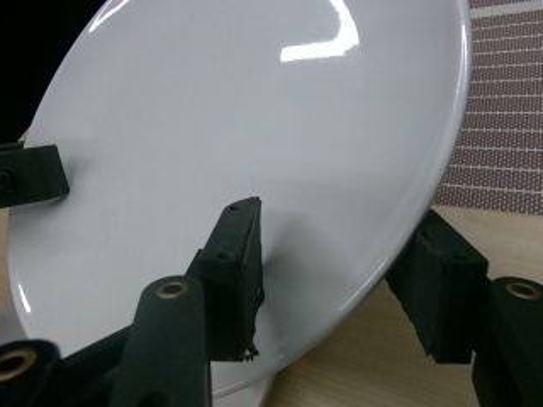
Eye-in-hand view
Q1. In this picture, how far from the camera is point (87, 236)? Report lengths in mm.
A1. I'd say 158 mm.

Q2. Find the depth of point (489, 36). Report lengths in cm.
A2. That's 23.1 cm.

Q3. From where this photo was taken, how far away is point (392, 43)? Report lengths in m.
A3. It's about 0.099 m away.

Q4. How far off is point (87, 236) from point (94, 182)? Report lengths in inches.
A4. About 1.1 in.

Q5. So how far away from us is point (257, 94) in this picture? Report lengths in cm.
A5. Roughly 14.0 cm.

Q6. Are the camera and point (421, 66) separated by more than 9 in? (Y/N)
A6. N

